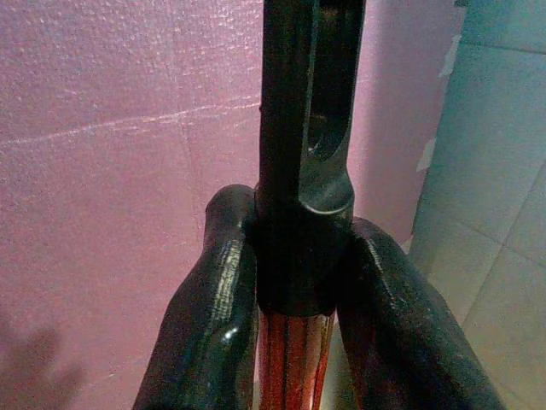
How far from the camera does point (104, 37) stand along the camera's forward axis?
156 millimetres

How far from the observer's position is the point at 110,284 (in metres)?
0.213

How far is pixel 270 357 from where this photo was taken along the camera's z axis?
0.320 ft

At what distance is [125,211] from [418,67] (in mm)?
265

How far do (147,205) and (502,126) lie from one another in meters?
0.407

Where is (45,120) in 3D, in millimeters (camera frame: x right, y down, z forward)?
(-104, -38, 158)

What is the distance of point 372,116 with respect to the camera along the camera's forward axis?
0.963 feet

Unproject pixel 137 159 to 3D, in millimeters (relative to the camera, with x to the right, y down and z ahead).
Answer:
(-75, -24, 189)

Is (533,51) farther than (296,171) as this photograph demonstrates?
Yes

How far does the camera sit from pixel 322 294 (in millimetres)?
80

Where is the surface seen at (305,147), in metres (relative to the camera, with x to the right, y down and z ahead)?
(0.006, -0.010, 0.064)

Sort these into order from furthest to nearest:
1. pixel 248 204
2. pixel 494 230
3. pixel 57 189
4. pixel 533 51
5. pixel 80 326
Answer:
pixel 494 230 → pixel 533 51 → pixel 80 326 → pixel 57 189 → pixel 248 204

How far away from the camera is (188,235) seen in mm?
232

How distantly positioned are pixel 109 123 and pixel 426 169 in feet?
1.094

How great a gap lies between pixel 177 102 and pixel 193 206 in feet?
0.219

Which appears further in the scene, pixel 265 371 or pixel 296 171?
pixel 265 371

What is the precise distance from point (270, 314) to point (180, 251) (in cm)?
16.0

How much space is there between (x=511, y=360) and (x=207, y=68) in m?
0.586

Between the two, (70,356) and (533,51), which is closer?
(70,356)

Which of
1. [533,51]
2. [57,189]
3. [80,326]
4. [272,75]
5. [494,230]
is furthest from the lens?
[494,230]

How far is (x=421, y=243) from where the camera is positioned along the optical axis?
0.572m

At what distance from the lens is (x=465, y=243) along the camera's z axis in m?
0.505

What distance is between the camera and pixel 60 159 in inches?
6.61
